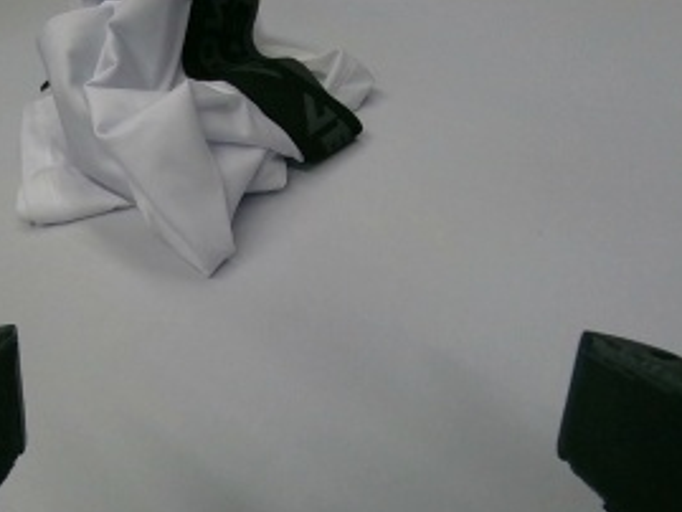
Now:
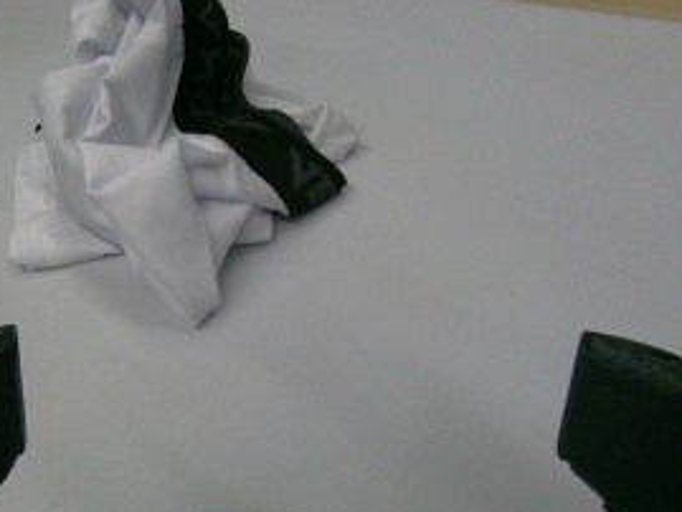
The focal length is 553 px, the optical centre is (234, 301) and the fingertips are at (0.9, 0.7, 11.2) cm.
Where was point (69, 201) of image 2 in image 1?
[77, 152]
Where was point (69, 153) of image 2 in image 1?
[76, 98]
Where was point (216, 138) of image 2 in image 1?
[227, 83]
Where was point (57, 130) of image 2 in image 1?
[62, 76]
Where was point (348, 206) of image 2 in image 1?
[364, 153]
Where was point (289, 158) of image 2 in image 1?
[302, 103]
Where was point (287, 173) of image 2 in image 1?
[301, 119]
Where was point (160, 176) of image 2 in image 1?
[171, 118]
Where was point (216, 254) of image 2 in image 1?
[230, 200]
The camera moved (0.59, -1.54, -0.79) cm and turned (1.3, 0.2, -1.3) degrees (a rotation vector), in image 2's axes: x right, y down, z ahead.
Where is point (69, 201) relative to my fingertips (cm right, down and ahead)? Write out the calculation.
Same point in image 1: (77, 152)
Lens distortion: small
Corrected for the turn = (77, 152) rotated by (-1.3, -0.2, 1.3) degrees = (79, 162)
Parallax in y = 162 - 201 = -39 px
Pixels from centre = 162 - 301 = -139 px
Depth = (focal length * move down - pixels from centre * move ahead) / parallax = (553 * (-1.54) - (-139) * (-0.79)) / (-39) = (-851.62 - 109.81) / (-39) = -961.43 / (-39) = 24.7 cm
Right of the camera = (x - centre x) * depth / focal length = (69 - 234) * 24.7 / 553 = -7.4 cm
Down from the camera = (y - centre y) * depth / focal length = (201 - 301) * 24.7 / 553 = -4.5 cm
Offset = (right, down, depth) - fingertips = (-7.4, -4.5, 24.7) - (0.9, 0.7, 11.2) = (-8.3, -5.2, 13.5) cm
Would the fingertips close on that exact spot? no
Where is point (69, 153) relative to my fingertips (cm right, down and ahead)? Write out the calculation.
Same point in image 1: (76, 98)
Lens distortion: small
Corrected for the turn = (76, 98) rotated by (-1.3, -0.2, 1.3) degrees = (80, 108)
Parallax in y = 108 - 153 = -45 px
Pixels from centre = 108 - 301 = -193 px
Depth = (focal length * move down - pixels from centre * move ahead) / parallax = (553 * (-1.54) - (-193) * (-0.79)) / (-45) = (-851.62 - 152.47) / (-45) = -1004.09 / (-45) = 22.3 cm
Right of the camera = (x - centre x) * depth / focal length = (69 - 234) * 22.3 / 553 = -6.7 cm
Down from the camera = (y - centre y) * depth / focal length = (153 - 301) * 22.3 / 553 = -6.0 cm
Offset = (right, down, depth) - fingertips = (-6.7, -6.0, 22.3) - (0.9, 0.7, 11.2) = (-7.6, -6.7, 11.1) cm
Would the fingertips close on that exact spot? no
